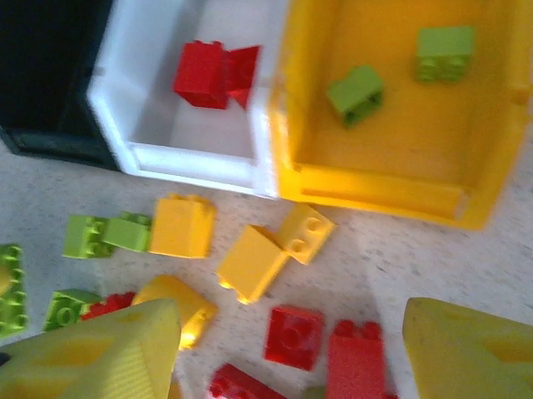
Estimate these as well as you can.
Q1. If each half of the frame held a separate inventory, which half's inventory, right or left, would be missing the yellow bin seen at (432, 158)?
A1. Left.

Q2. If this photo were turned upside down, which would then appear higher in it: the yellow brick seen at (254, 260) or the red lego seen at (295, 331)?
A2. The red lego.

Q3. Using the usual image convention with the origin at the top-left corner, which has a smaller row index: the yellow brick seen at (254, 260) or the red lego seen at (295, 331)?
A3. The yellow brick.

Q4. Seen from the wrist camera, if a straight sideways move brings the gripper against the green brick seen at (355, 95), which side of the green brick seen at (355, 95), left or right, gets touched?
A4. Left.

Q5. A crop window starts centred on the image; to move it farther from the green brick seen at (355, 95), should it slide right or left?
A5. Left.

